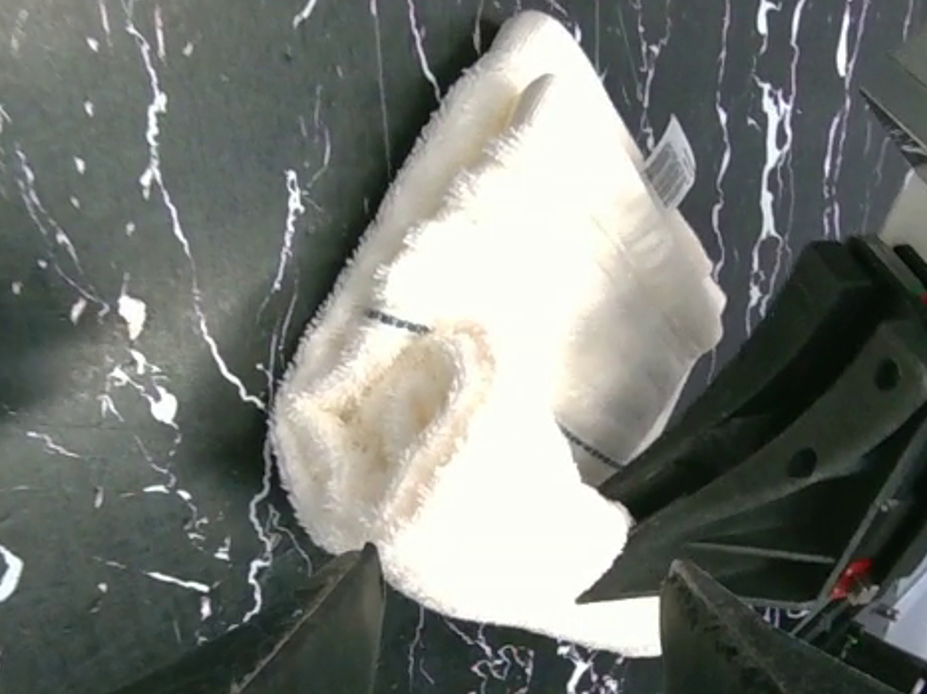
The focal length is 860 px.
The gripper's remaining advance to be level with the towel at pixel x=494, y=350 is 8cm.
